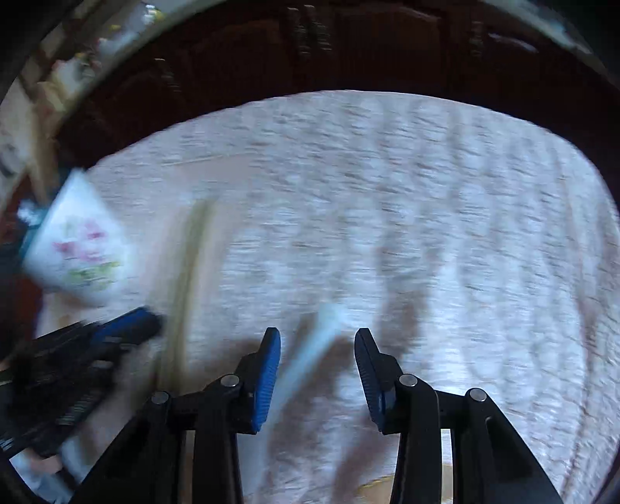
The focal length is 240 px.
The depth of the surface at <445, 230> is 14.3 cm.
In this image, the depth of the surface at <400, 345> is roughly 12.4 cm.
The z-distance from the camera to the surface at <283, 453> is 10.7 cm.
The surface at <221, 394> and the surface at <243, 372> sit about 1.7 cm from each other.
The surface at <221, 394> is at a depth of 7.1 cm.
The surface at <243, 372> has a depth from the camera of 8.7 cm.
Along the camera's viewing axis, the surface at <417, 321> is 12.8 cm out.
From the lens, the surface at <442, 329> is about 12.3 cm away.
